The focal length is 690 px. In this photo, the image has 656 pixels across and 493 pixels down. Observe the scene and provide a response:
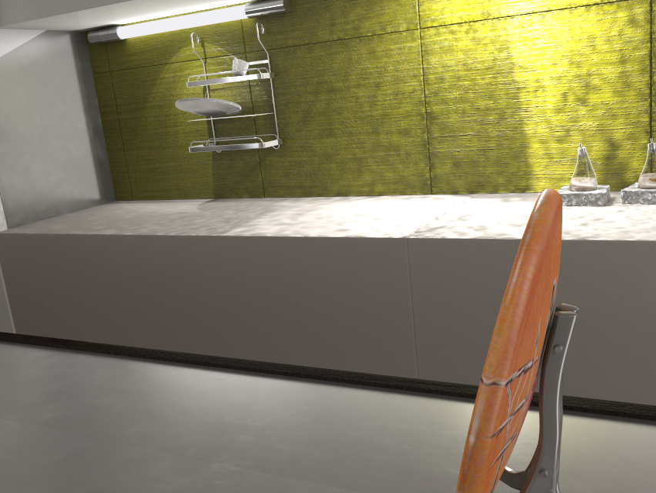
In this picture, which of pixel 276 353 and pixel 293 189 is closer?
pixel 276 353

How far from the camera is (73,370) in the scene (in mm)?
708

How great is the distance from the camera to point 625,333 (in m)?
1.18

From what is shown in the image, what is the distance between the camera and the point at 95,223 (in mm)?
1901

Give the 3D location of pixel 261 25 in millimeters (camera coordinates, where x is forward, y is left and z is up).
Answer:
(1892, 182, 604)

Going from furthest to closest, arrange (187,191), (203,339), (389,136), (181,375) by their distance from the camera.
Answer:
(187,191) → (389,136) → (203,339) → (181,375)

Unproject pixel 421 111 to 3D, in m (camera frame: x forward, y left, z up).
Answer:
(1.73, -0.24, 0.34)

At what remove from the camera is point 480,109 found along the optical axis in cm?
166

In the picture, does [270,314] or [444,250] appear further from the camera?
[270,314]

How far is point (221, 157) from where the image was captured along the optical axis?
6.78 ft

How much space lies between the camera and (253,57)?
6.33 ft

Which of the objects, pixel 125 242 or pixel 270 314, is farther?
pixel 125 242

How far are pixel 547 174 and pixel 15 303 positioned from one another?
1.48 metres

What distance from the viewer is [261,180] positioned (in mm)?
2021

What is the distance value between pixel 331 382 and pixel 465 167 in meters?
1.20

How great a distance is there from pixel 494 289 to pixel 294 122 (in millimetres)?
873

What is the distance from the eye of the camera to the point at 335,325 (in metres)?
1.46

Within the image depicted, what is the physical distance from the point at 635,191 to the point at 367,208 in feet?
1.99

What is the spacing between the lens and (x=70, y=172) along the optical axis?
2154 millimetres

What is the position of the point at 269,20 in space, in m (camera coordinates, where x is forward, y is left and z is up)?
(1.88, 0.16, 0.61)

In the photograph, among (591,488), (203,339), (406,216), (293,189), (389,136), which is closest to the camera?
(591,488)

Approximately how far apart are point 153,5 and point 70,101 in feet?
1.74

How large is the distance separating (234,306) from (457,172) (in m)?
0.65
